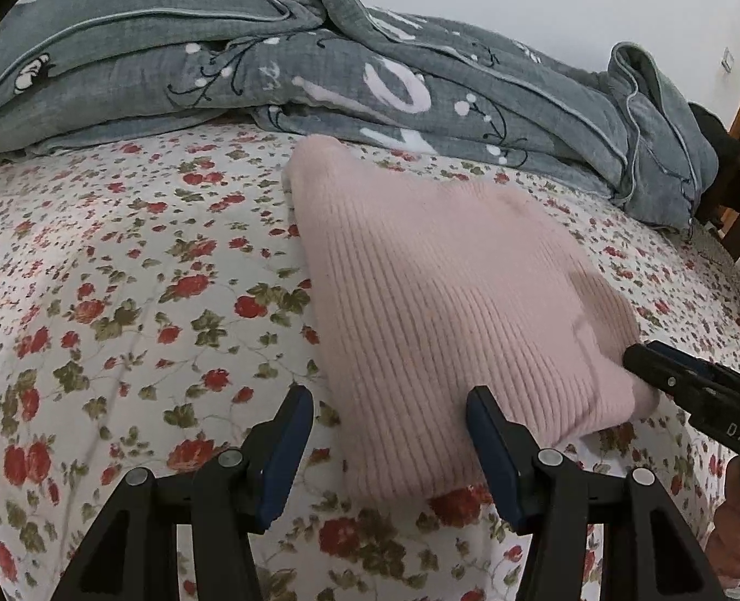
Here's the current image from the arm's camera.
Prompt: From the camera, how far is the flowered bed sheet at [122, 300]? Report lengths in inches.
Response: 6.6 in

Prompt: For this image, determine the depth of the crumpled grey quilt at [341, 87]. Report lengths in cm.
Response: 33.6 cm

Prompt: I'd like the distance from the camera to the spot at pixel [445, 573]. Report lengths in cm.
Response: 10.0 cm

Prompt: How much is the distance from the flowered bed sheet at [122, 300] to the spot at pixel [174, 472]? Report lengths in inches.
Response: 4.5 in

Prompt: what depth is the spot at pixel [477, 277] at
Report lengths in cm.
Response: 16.7 cm

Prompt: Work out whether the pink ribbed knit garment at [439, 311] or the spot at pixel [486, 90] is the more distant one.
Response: the spot at pixel [486, 90]

